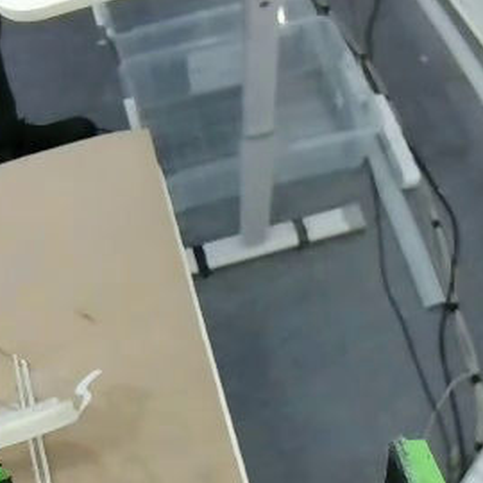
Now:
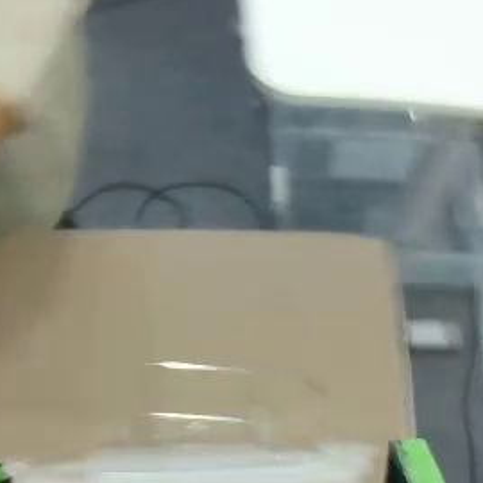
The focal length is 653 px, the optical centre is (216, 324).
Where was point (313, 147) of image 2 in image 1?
[166, 69]
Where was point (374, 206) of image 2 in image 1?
[240, 108]
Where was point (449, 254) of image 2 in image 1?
[331, 137]
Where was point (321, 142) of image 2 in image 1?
[173, 61]
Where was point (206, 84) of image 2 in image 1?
[44, 40]
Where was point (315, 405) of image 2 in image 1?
[83, 339]
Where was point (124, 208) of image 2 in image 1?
out of view
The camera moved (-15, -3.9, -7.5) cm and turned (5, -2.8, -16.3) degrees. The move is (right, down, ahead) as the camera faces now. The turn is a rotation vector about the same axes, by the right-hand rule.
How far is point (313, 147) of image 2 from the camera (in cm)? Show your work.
Same point in image 1: (166, 69)
Lens distortion: too large to triangulate
Depth by eye ≈ 160.9 cm
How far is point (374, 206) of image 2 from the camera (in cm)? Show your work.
Same point in image 1: (240, 108)
Lens distortion: too large to triangulate
Depth by eye ≈ 164.5 cm
